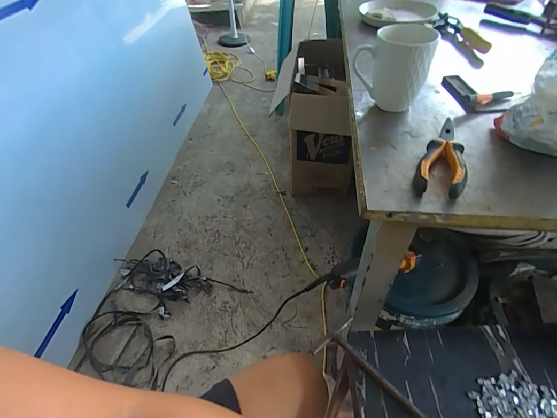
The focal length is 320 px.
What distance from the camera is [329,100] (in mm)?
1006

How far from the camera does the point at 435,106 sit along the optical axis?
20.05 inches

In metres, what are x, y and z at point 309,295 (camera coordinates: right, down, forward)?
(0.108, 0.304, 1.119)

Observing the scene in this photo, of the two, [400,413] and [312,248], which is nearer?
[400,413]

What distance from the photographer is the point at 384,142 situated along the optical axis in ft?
1.450

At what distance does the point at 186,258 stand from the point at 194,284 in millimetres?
131

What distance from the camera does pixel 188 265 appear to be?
121.6 centimetres

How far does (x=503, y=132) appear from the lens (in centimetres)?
42.9

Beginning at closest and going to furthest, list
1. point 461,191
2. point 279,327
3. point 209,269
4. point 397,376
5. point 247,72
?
point 461,191 < point 397,376 < point 279,327 < point 209,269 < point 247,72

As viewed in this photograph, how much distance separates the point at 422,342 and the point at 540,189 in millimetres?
235

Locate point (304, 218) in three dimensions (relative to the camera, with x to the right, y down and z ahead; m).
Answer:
(0.113, 0.040, 1.361)

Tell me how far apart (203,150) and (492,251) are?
1.375m

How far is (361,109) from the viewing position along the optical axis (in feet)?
1.697

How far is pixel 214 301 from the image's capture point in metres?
1.110

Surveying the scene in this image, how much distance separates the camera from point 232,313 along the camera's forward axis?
1.083 m

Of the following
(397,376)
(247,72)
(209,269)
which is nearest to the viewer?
(397,376)

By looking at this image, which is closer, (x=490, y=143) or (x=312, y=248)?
(x=490, y=143)

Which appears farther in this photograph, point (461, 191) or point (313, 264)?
point (313, 264)

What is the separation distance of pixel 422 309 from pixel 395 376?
1.208 feet

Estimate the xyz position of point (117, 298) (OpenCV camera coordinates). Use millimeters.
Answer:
(-568, 316, 1122)

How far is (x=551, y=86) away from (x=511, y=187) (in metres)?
0.113

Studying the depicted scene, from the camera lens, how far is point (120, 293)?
1.131 meters

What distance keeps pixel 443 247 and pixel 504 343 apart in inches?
14.47
